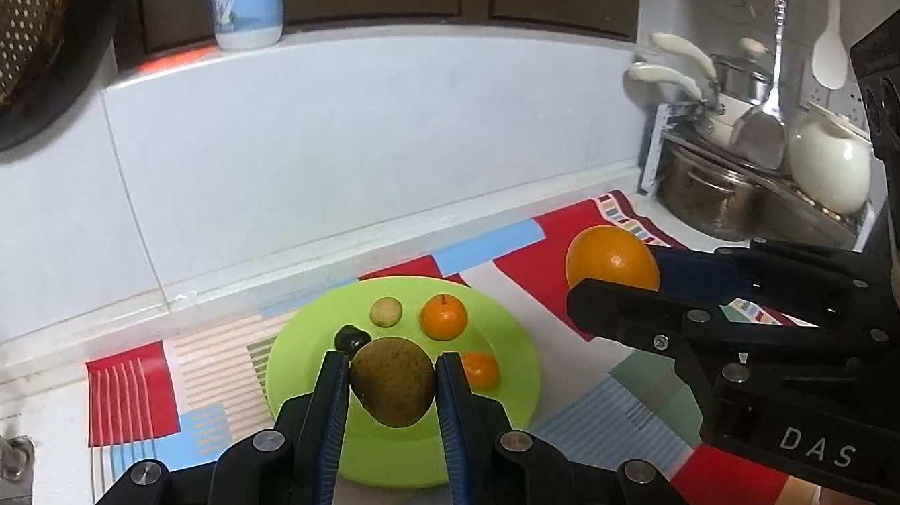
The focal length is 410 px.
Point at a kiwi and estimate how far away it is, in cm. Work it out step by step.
Pixel: (394, 383)
Opposite edges: (370, 342), (420, 418)
Span in pixels = √((420 − 370)² + (418 − 342)²) = 91 px
Actual span ≈ 2.7 cm
Distance from the camera = focal length × actual span / span in pixels = 410 × 2.7 / 91 = 12.2 cm
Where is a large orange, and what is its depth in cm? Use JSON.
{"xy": [610, 253], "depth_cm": 12.5}
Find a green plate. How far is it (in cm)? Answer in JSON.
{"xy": [375, 456], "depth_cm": 25.6}
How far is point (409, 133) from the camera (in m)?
0.383
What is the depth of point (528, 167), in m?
0.486
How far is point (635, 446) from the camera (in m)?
0.254
